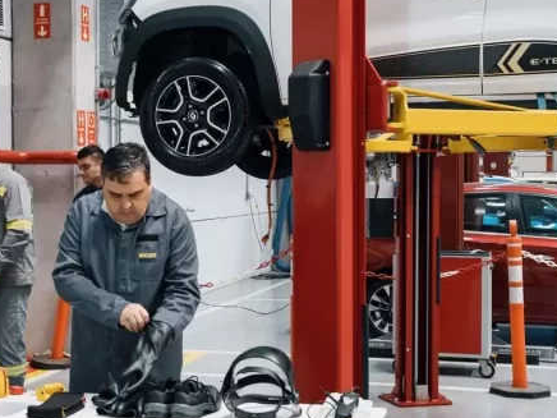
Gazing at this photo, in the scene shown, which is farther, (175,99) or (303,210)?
(175,99)

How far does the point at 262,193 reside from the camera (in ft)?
46.4

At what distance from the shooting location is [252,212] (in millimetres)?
13596

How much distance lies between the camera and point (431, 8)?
4.21 metres

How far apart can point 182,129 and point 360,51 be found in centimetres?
151

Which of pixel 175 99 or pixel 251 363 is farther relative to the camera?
pixel 175 99

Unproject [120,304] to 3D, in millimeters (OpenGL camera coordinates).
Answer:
(-544, -330, -3090)

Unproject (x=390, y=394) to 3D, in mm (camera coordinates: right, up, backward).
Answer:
(743, -1234, -6019)

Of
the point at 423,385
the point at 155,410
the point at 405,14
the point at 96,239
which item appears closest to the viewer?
the point at 155,410

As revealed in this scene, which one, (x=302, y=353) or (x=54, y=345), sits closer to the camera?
(x=302, y=353)

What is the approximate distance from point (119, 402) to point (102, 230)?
2.25 ft

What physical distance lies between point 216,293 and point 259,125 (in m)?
6.87

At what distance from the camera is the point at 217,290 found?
11.6m

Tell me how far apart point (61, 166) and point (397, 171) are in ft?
10.1

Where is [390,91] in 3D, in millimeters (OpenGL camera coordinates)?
(443, 466, -3587)

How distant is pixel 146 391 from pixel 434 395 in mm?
3407

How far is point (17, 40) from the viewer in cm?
763

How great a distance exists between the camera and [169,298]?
10.6 feet

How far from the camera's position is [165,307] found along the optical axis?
3.19 metres

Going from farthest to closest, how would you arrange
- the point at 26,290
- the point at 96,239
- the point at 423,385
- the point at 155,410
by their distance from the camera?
1. the point at 423,385
2. the point at 26,290
3. the point at 96,239
4. the point at 155,410

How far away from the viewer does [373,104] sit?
3.49 meters

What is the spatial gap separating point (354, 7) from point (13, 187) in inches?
99.9

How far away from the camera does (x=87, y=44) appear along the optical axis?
7.67 metres
